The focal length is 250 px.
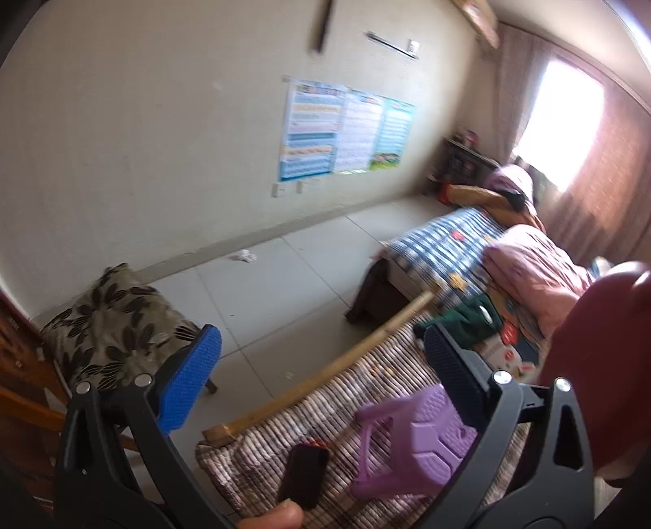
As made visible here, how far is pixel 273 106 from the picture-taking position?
3.401ft

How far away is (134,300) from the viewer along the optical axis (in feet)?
1.744

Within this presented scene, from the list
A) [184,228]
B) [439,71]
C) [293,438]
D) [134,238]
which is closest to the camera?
[293,438]

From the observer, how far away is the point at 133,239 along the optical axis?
37.34 inches

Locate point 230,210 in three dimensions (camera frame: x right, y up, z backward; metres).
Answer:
(-0.502, 0.243, -1.263)

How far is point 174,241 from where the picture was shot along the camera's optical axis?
3.699ft

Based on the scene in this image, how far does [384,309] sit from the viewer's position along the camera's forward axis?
3.471 feet

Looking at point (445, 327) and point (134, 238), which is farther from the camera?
point (134, 238)

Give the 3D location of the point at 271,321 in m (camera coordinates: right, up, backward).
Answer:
(-0.248, -0.313, -1.144)

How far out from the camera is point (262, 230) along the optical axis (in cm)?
151.2

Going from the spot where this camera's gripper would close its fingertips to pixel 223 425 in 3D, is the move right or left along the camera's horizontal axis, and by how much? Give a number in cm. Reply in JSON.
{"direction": "left", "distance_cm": 17.9}

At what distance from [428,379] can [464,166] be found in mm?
2649

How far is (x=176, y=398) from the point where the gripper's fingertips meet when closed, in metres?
0.084

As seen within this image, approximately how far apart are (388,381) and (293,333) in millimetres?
609

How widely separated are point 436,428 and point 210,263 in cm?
133.0

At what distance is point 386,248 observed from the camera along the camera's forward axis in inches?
36.50

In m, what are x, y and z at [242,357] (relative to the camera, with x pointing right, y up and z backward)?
(-0.348, -0.436, -0.975)

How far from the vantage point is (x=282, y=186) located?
55.46 inches

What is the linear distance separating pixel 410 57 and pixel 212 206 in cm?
168.2

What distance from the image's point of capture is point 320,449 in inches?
16.92

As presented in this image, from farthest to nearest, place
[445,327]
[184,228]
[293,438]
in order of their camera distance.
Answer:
[184,228]
[445,327]
[293,438]

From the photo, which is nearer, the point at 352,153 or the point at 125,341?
the point at 125,341

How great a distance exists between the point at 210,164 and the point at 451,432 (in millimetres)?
1266

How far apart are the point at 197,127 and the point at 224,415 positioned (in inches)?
46.22

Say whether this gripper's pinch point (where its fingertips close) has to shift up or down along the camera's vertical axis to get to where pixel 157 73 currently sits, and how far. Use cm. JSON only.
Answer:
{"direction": "up", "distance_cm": 72.3}

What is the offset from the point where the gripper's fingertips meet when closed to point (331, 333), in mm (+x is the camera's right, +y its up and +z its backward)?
(36, -334, -1024)

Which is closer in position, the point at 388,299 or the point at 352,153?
the point at 388,299
